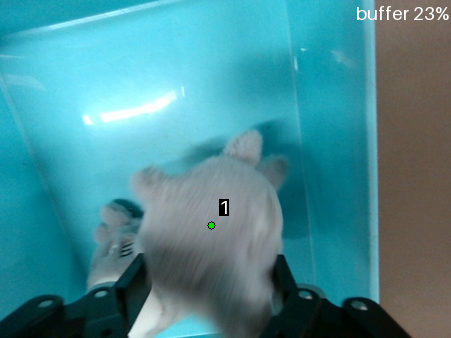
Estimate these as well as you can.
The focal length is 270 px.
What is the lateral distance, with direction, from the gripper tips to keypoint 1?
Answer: 2 millimeters to the right
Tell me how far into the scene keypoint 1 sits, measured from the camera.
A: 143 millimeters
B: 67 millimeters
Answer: A
